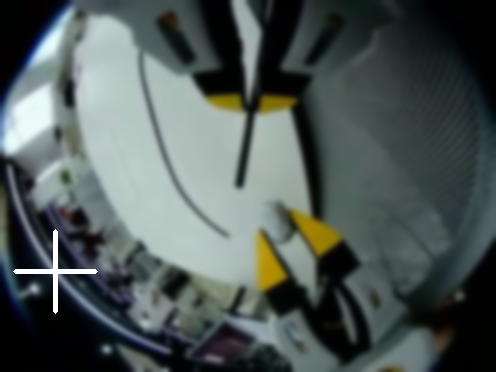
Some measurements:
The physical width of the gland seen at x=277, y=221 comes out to 20 mm.
